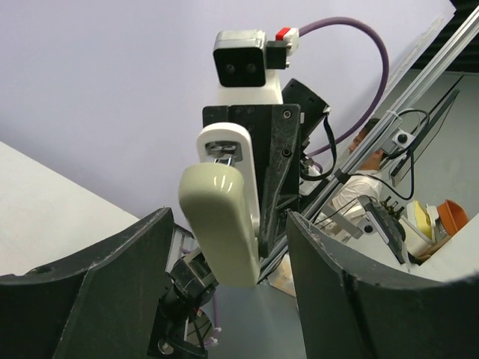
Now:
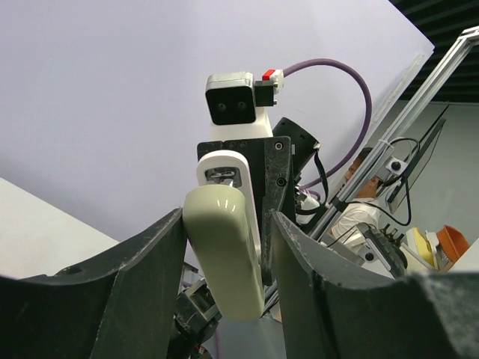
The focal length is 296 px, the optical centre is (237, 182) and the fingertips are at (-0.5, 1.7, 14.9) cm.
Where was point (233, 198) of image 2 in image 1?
[231, 178]
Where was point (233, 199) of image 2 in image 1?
[231, 179]
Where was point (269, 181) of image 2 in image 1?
[274, 151]
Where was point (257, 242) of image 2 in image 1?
[256, 215]
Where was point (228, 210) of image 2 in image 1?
[224, 190]
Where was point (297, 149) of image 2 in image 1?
[306, 115]
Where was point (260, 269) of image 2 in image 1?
[256, 242]
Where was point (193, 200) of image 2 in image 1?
[189, 179]
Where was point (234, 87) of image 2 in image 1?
[244, 48]
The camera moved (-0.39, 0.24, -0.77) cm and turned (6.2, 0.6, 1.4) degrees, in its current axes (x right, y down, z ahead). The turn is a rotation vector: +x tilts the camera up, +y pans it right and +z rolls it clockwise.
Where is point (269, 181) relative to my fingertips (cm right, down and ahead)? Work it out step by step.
Same point in image 1: (274, 151)
Lens distortion: small
With the camera's turn undone = (274, 151) rotated by (-6.2, -0.6, -1.4) degrees = (270, 182)
Shift in x = 270 - 269 = 1 px, too small to triangulate
Depth ≈ 23.2 cm
Right of the camera = (x - centre x) * depth / focal length = (269 - 237) * 23.2 / 296 = 2.5 cm
Down from the camera = (y - centre y) * depth / focal length = (181 - 182) * 23.2 / 296 = -0.1 cm
From the fingertips = (right, down, depth) - fingertips = (2.5, -0.1, 23.2) - (-0.5, 1.7, 14.9) = (3.0, -1.8, 8.3) cm
If I closed now, would that point be between the fingertips? no
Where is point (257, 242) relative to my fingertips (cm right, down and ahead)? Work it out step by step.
Same point in image 1: (256, 215)
Lens distortion: small
With the camera's turn undone = (256, 215) rotated by (-6.2, -0.6, -1.4) degrees = (254, 247)
Shift in y = 247 - 242 = 5 px, too small to triangulate
Depth ≈ 19.0 cm
Right of the camera = (x - centre x) * depth / focal length = (257 - 237) * 19.0 / 296 = 1.3 cm
Down from the camera = (y - centre y) * depth / focal length = (242 - 182) * 19.0 / 296 = 3.9 cm
From the fingertips = (right, down, depth) - fingertips = (1.3, 3.9, 19.0) - (-0.5, 1.7, 14.9) = (1.8, 2.2, 4.1) cm
If I closed now, would that point be between the fingertips? no
